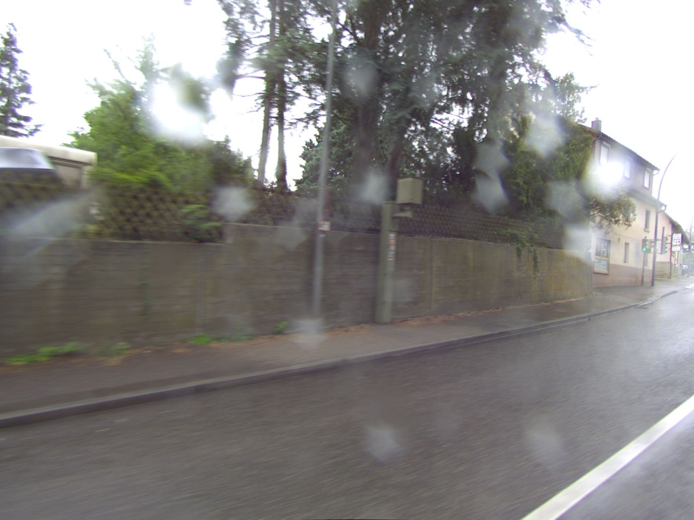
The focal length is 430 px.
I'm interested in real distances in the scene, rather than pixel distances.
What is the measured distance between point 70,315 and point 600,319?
39.4ft

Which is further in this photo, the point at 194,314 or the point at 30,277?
the point at 194,314

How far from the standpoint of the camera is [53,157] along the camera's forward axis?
33.9 ft

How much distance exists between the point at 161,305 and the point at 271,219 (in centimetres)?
316

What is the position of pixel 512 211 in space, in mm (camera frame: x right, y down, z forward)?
(6648, -1872, 16930)

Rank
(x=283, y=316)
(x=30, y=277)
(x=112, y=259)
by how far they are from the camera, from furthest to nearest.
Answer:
(x=283, y=316), (x=112, y=259), (x=30, y=277)

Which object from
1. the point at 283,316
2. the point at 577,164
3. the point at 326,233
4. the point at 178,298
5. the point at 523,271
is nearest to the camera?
the point at 178,298

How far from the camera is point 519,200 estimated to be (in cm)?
1671

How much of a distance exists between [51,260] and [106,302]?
866 mm

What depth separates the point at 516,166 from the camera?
597 inches

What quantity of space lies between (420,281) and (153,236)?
6.40 m

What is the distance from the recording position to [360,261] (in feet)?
31.1

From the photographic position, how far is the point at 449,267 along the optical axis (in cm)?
1163

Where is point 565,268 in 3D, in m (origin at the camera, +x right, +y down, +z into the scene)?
(9.02, 0.32, 17.36)

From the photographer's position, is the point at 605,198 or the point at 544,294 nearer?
the point at 544,294

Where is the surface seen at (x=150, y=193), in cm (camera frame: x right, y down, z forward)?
(-303, -98, 670)

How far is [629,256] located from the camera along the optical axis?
91.9 ft

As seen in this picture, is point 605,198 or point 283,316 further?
point 605,198

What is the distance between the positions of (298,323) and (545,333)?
5.25m

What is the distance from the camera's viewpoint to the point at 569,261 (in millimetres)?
17717

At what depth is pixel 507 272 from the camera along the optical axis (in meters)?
13.8

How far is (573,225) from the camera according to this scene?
60.9ft

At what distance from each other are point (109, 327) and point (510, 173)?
14.0 meters
